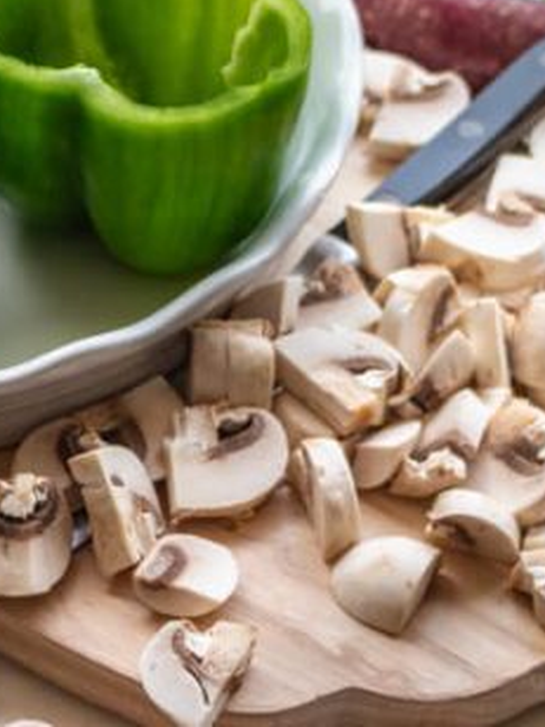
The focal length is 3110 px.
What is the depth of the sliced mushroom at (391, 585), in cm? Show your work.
Edge pixels: (405, 535), (360, 623)
True span: about 2.2 cm
Apparent span = sqrt((405 - 360)^2 + (623 - 535)^2) = 99 px
Depth = focal length * true span / apparent span = 3110 * 2.2 / 99 = 69.1 cm
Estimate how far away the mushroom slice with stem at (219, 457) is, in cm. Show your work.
Edge pixels: (165, 464), (289, 464)
True span: about 2.8 cm
Apparent span = 289 - 165 = 124 px
Depth = focal length * true span / apparent span = 3110 * 2.8 / 124 = 70.2 cm
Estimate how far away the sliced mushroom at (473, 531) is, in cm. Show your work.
Edge pixels: (428, 509), (521, 538)
True span: about 2.2 cm
Apparent span = sqrt((521 - 428)^2 + (538 - 509)^2) = 97 px
Depth = focal length * true span / apparent span = 3110 * 2.2 / 97 = 70.5 cm
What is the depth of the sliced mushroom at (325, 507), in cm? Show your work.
Edge pixels: (304, 438), (343, 554)
True span: about 2.8 cm
Apparent span = sqrt((343 - 304)^2 + (554 - 438)^2) = 122 px
Depth = focal length * true span / apparent span = 3110 * 2.8 / 122 = 71.4 cm
